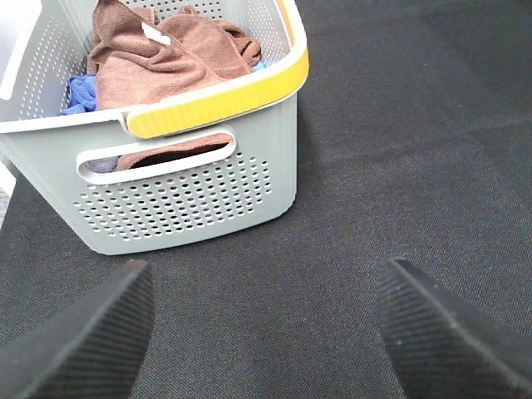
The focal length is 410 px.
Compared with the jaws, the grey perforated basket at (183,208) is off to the left.
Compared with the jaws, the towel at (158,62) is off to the left.
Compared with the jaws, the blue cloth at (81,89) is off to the left.
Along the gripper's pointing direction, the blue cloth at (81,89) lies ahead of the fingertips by 39 cm.
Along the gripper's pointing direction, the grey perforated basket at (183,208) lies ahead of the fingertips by 24 cm.
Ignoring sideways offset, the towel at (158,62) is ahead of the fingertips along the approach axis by 40 cm.
